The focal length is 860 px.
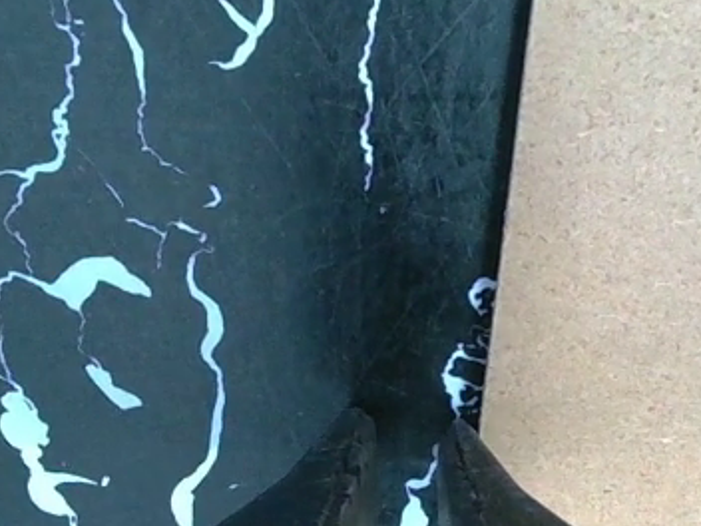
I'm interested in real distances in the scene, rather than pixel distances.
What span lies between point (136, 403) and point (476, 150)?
0.073m

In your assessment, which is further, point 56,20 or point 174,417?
point 174,417

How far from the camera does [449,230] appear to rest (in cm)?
12.9

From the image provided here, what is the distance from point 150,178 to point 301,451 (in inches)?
2.13

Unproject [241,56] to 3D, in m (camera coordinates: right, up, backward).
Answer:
(-0.014, 0.028, -0.120)

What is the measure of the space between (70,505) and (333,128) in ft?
0.295

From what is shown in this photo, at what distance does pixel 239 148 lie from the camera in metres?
0.127

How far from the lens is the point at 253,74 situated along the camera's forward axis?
12.1 cm

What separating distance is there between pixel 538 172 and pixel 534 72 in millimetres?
14

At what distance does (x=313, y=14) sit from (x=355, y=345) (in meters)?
0.052

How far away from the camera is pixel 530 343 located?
135 millimetres

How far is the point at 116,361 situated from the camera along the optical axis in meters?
0.146

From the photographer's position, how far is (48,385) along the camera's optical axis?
0.490 feet

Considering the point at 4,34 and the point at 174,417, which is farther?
the point at 174,417

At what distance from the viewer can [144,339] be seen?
144 millimetres

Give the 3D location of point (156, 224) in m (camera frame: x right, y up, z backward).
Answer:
(-0.029, 0.006, -0.133)

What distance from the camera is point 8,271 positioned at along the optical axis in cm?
14.0

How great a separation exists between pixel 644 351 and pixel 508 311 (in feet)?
0.074

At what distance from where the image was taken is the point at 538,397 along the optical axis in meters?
0.139

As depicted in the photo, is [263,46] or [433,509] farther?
[433,509]

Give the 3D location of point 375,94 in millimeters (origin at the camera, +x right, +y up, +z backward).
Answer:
(4, 23, -121)
